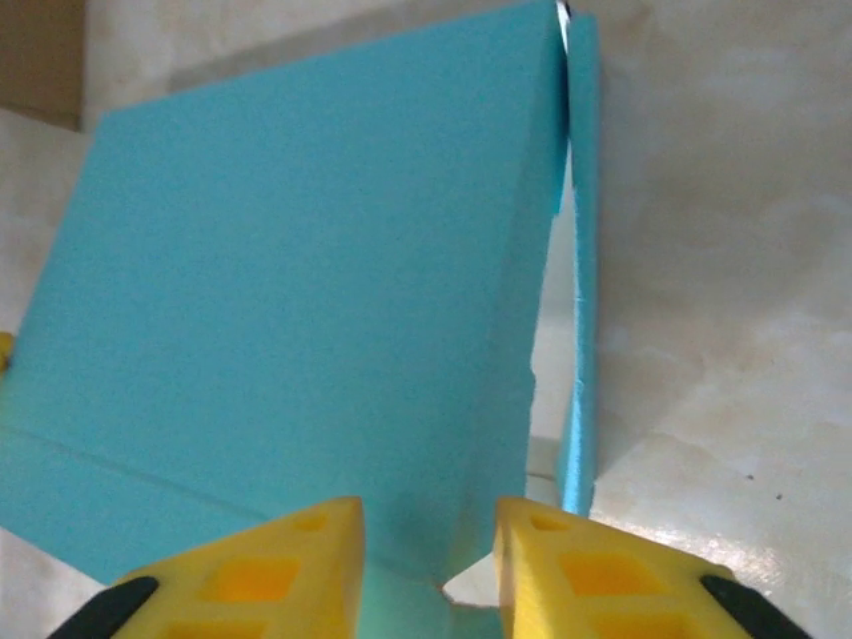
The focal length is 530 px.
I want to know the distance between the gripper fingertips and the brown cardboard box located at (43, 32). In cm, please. The fingertips are 29.1 cm from the brown cardboard box located at (43, 32).
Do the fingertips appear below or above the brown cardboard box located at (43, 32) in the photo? In the photo, the fingertips are below the brown cardboard box located at (43, 32).
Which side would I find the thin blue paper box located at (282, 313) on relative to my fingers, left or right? It's left for the thin blue paper box located at (282, 313).
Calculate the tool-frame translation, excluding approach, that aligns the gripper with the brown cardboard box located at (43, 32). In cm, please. Aligning the claw with the brown cardboard box located at (43, 32) in the tool frame takes 17.9 cm left and 9.0 cm up.
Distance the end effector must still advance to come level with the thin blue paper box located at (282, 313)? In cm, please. I'd say 5.2 cm.
